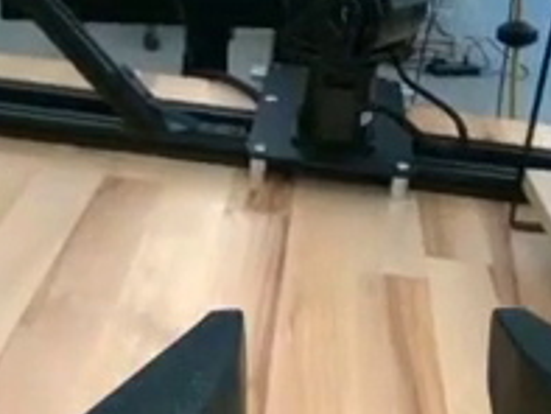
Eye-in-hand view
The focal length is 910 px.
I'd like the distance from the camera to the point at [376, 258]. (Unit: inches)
23.8 in
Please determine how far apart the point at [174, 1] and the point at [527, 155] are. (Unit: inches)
16.8 in
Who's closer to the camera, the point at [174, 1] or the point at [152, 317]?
the point at [152, 317]
